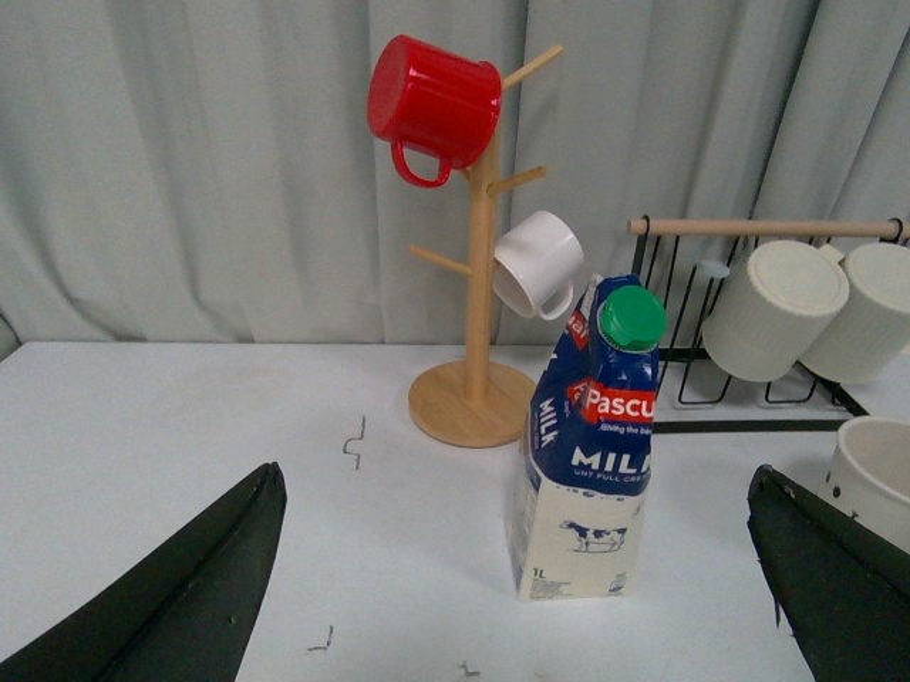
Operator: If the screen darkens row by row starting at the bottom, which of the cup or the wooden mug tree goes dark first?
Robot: the wooden mug tree
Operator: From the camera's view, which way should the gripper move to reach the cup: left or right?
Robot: right
